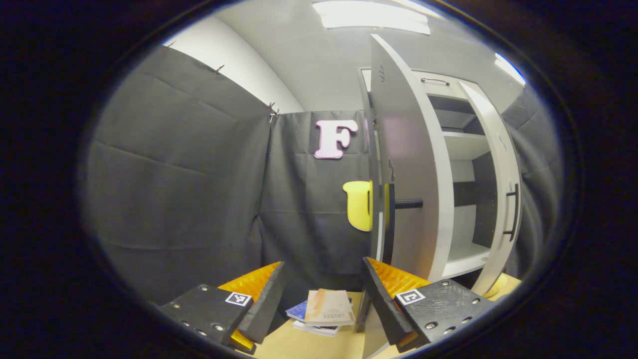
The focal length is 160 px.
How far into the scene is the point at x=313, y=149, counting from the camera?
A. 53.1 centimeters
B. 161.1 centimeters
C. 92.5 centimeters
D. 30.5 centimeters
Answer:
C.
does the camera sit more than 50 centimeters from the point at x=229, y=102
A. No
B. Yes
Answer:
B.
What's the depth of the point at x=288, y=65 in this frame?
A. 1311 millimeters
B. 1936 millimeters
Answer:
B.
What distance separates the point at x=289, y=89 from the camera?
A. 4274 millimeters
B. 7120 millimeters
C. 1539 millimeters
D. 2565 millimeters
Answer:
D.
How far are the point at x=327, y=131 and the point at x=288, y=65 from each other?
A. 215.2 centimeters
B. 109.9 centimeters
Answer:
A.
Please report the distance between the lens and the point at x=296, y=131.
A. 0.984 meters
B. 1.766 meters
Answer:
A.
